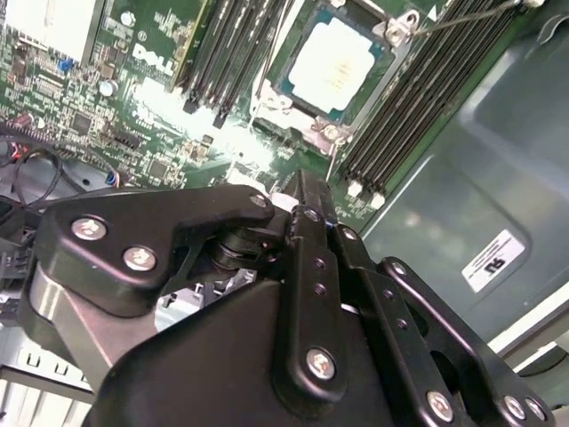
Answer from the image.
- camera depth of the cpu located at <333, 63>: 21.7cm.
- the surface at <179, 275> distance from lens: 9.5cm.
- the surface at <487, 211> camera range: 18.2cm.
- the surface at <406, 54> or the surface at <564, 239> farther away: The surface at <406, 54>.
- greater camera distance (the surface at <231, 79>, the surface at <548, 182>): The surface at <231, 79>.
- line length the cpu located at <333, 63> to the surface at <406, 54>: 4.8cm.
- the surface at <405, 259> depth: 22.7cm.
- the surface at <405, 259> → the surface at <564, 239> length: 9.5cm.
